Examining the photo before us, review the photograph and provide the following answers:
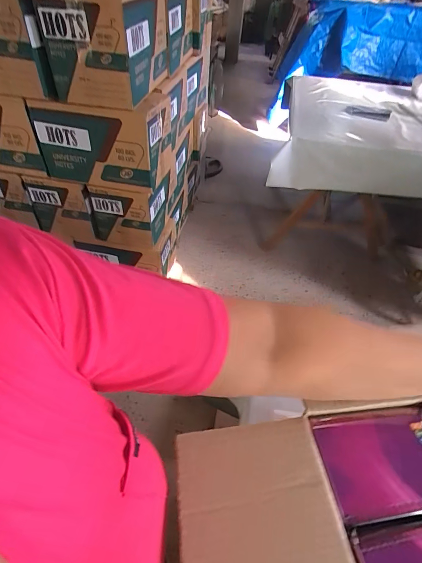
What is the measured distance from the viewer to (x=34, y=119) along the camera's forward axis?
1.09m

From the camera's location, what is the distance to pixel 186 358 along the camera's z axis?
0.768 ft

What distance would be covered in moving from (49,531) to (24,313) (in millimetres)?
129

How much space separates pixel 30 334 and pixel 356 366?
0.885 feet

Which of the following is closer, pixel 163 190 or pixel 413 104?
pixel 163 190

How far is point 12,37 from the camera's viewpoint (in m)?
0.93

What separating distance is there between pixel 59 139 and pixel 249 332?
1.17 meters

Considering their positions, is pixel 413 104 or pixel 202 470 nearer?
pixel 202 470

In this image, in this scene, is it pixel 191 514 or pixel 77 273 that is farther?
pixel 191 514

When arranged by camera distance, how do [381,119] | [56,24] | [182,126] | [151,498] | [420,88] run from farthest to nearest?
1. [420,88]
2. [381,119]
3. [182,126]
4. [56,24]
5. [151,498]

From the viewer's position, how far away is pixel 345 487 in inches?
11.66

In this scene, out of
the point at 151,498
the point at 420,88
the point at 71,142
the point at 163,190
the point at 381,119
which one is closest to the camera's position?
the point at 151,498

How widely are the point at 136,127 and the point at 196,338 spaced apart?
102.8 centimetres

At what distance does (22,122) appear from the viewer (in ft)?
3.63

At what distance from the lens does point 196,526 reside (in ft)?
0.91

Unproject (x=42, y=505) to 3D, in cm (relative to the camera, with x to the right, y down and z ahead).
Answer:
(-9.9, 13.2, 18.4)

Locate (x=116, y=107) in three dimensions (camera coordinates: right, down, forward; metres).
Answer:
(-0.312, -0.573, 1.027)

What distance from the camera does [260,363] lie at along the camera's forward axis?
0.933 feet

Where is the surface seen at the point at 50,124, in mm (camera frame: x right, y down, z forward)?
(-561, -548, 1091)

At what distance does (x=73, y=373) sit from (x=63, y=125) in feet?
3.74

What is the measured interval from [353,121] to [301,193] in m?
0.54

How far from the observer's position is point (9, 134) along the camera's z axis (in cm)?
114.7

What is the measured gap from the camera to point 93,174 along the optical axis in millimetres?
1201
